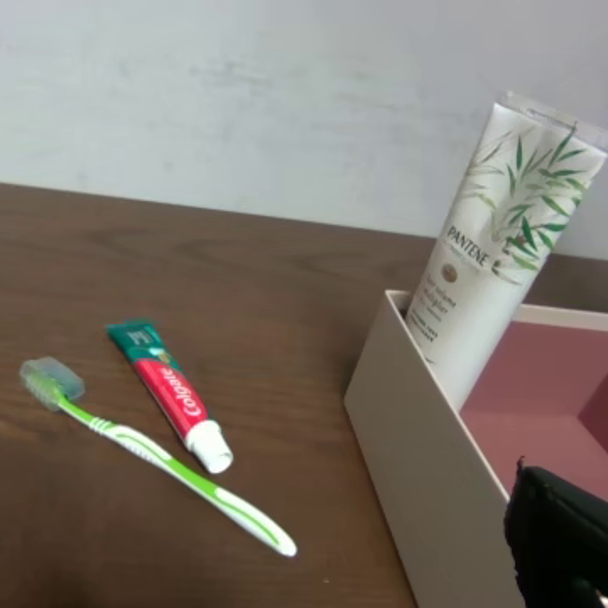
Prompt: The gripper is over the tube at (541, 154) and must go to the toothpaste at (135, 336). Which way across the image should it move, right or left?
Response: left

Prompt: If the toothpaste were turned to face the tube, would it be facing to the right or left in the photo?
Response: right

Prompt: With +z pointing forward from the camera, does the toothpaste have the greater z coordinate compared with the tube?
Response: yes

